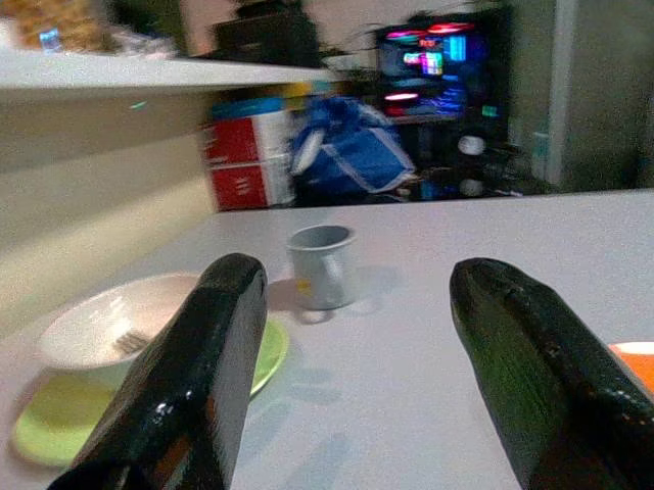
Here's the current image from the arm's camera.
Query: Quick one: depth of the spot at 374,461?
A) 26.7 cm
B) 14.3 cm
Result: A)
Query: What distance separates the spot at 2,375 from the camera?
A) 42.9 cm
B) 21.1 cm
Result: A)
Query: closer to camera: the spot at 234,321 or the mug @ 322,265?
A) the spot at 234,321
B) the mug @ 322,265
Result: A)
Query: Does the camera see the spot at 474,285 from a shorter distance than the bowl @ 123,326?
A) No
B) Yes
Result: B)
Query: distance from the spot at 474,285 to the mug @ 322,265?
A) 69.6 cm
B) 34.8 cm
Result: B)
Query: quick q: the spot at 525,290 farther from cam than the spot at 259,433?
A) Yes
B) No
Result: B)
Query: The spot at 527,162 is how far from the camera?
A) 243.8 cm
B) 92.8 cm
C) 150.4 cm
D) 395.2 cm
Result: B)
